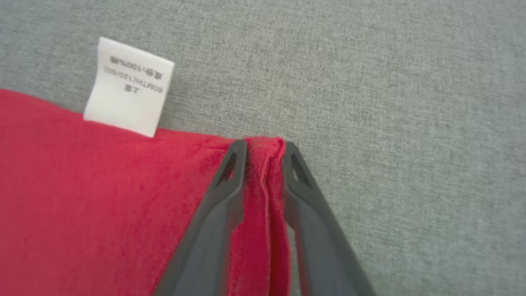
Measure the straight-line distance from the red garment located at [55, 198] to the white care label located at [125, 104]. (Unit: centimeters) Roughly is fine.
4
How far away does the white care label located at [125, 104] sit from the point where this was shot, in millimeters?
99
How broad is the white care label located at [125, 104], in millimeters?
26
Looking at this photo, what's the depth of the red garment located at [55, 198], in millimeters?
95
